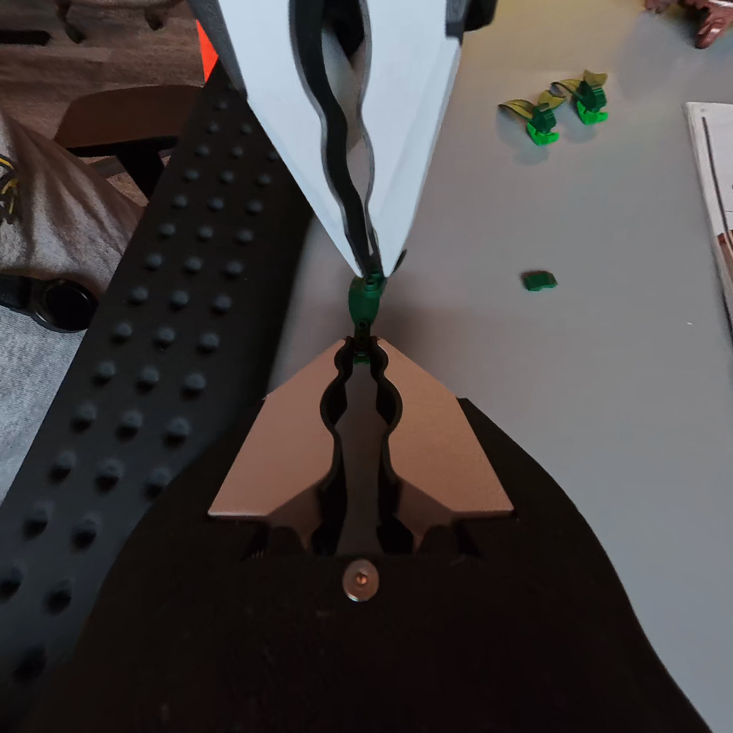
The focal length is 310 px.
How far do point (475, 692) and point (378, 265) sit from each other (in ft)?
0.36

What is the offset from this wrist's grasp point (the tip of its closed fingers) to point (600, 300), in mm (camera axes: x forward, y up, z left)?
(18, 24, -132)

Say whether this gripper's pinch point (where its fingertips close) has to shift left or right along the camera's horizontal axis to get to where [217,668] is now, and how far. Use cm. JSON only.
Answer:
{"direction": "left", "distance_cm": 1.9}

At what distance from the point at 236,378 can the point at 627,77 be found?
0.35 metres

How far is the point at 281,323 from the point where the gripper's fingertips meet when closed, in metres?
0.05

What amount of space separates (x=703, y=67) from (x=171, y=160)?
0.39 metres

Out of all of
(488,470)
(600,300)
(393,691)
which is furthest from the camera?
(600,300)

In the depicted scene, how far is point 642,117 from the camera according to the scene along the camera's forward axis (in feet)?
0.71

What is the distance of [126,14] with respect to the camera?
158.3 cm

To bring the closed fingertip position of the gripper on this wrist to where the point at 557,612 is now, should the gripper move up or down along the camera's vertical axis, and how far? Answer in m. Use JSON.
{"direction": "down", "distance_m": 0.050}

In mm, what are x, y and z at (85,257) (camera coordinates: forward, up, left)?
(199, 70, 182)

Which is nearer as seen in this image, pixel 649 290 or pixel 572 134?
pixel 649 290

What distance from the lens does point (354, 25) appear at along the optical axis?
0.11 metres

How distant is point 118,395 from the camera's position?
14.5 centimetres

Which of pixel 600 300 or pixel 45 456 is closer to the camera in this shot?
pixel 45 456

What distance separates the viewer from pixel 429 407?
0.09 metres

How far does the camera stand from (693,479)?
140mm

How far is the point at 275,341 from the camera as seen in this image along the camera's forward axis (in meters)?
0.17

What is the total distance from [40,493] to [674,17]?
52.8cm

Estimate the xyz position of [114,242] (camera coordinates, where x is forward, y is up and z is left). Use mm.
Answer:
(220, 89, 181)

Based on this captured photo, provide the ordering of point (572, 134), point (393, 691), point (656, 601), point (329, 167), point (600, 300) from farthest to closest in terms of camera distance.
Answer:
point (572, 134), point (600, 300), point (656, 601), point (329, 167), point (393, 691)

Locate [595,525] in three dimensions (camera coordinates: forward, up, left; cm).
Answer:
(13.6, -7.0, -10.1)

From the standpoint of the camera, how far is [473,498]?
0.07m

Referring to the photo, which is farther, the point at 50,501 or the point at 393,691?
the point at 50,501

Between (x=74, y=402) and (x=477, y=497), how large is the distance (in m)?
0.18

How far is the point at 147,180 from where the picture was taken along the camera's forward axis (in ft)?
1.49

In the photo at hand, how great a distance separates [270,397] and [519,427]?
0.12m
